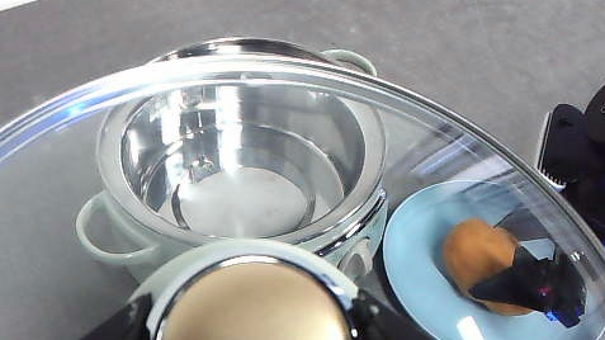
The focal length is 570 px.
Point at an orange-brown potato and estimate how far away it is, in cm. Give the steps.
Pixel: (478, 250)
Edge pixels: (451, 276), (511, 263)
Size in the image = √((511 - 451)² + (276 - 263)²) = 61 px
Actual size ≈ 5.5 cm
Depth = focal length · actual size / size in the image = 570 · 5.5 / 61 = 51.4 cm
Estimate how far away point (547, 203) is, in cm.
17.1
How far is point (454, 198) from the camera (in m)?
0.578
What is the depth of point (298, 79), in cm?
19.7
